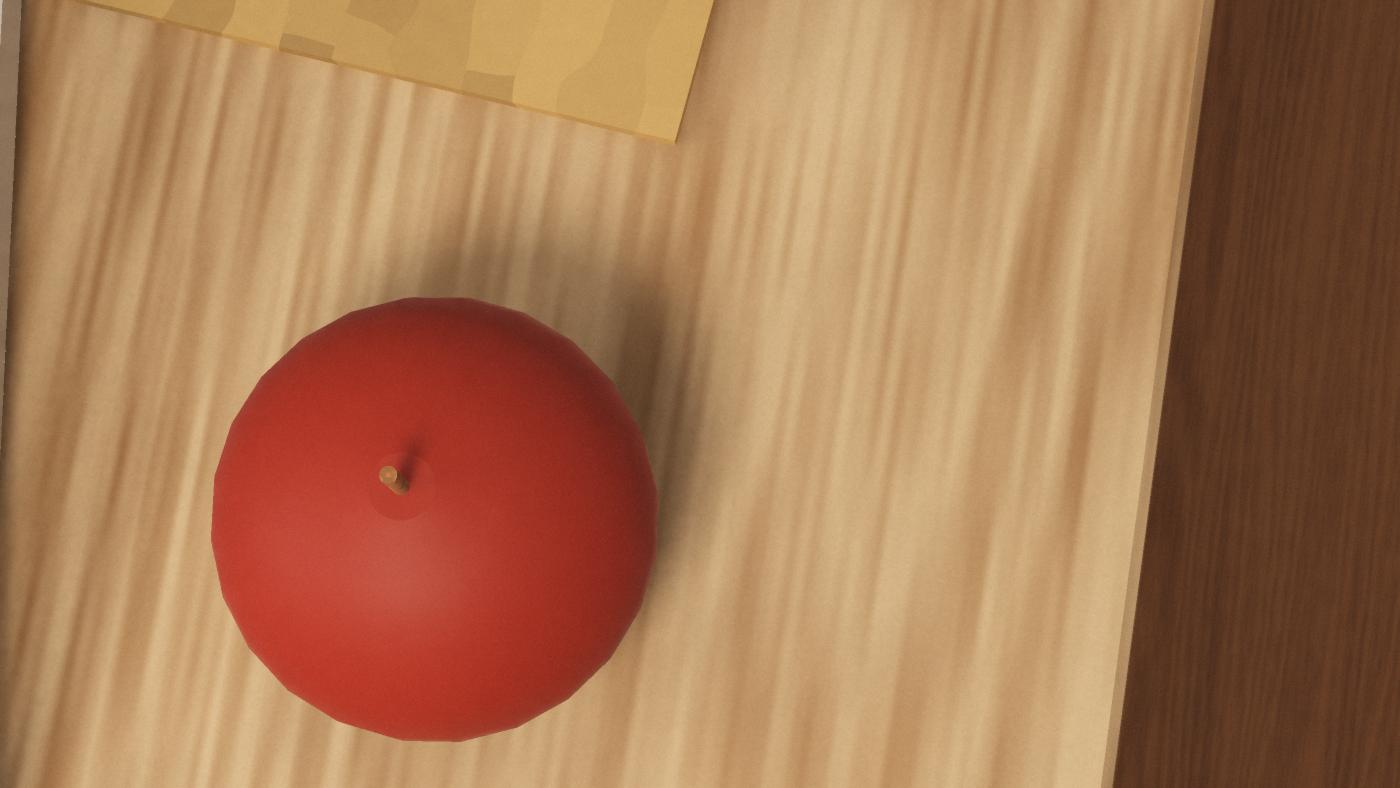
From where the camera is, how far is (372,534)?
14.27 inches

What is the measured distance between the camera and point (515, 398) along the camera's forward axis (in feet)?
1.21

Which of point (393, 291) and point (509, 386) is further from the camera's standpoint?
point (393, 291)

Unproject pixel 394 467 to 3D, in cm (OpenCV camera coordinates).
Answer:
(-4.3, 1.0, 36.3)

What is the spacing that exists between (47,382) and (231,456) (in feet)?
0.23

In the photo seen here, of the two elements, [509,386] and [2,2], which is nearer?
[509,386]

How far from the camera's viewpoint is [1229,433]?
1.37m

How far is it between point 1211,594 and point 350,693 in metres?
1.03

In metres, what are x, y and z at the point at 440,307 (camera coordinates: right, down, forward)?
(-0.038, -0.013, 0.383)

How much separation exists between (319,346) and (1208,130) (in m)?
1.08

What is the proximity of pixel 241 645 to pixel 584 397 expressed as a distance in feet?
0.28

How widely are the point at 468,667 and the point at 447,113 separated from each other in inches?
4.41

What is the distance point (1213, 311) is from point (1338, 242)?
0.08 meters

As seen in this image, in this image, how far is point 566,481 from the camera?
1.209 ft

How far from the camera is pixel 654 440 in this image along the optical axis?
0.42 meters

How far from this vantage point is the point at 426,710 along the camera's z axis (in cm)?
37.3

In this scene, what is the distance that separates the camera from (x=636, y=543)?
380mm

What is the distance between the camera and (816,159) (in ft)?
1.42

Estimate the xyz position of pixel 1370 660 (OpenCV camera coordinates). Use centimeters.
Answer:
(34.7, 13.8, 134.0)

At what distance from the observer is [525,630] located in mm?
368

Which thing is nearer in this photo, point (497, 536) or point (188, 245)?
point (497, 536)
